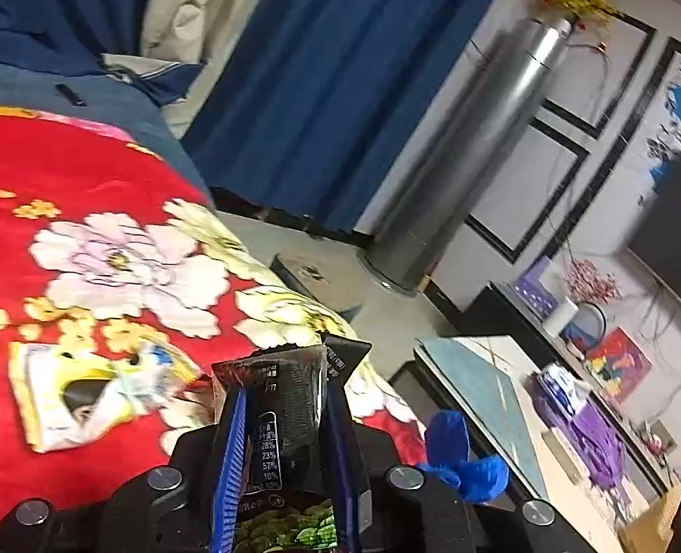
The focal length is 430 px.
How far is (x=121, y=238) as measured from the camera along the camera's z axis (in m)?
0.358

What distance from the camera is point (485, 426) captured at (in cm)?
81.8

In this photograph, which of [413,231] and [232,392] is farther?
[413,231]

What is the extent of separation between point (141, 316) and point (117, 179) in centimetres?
21.3

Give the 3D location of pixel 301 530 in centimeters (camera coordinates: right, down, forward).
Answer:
(-0.8, 6.5, 9.8)

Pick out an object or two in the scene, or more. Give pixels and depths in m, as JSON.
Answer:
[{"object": "yellow-white wrapper", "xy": [77, 397], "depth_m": 0.192}, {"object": "black snack wrapper", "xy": [284, 446], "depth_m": 0.103}, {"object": "low table", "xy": [485, 397], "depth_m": 0.930}]

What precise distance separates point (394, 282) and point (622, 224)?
1.375 metres

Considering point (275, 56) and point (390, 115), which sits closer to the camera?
point (275, 56)

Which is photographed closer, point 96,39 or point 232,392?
point 232,392

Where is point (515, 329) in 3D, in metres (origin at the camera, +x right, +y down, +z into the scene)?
(0.822, 0.237, 1.905)

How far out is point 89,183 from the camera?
38.3 centimetres

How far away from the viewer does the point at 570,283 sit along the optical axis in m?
1.990

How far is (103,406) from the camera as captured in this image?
0.197m

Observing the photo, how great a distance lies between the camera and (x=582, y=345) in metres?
1.983

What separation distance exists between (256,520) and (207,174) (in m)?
1.887

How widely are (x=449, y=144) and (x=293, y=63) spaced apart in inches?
40.23

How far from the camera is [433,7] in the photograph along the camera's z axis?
1.835m

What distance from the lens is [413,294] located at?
263.0 centimetres
